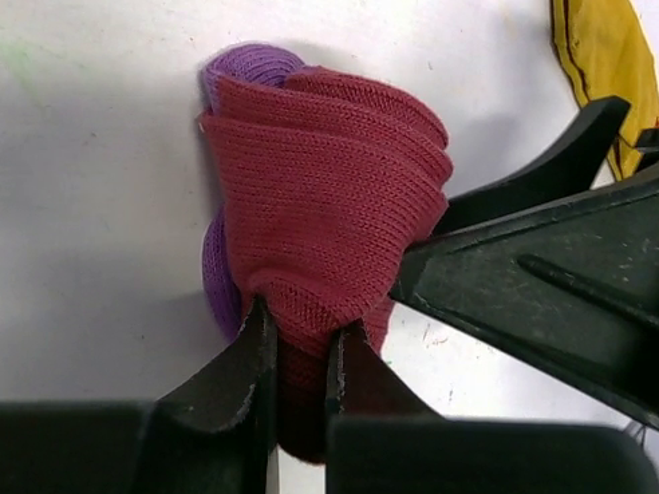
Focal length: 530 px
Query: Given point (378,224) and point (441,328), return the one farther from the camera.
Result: point (441,328)
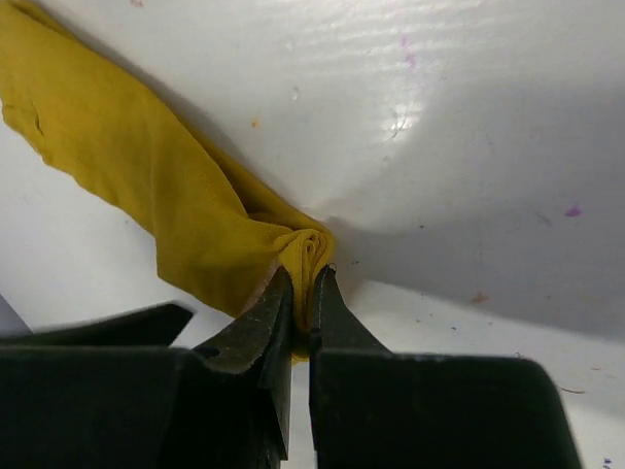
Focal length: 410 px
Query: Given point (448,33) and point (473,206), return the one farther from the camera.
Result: point (473,206)
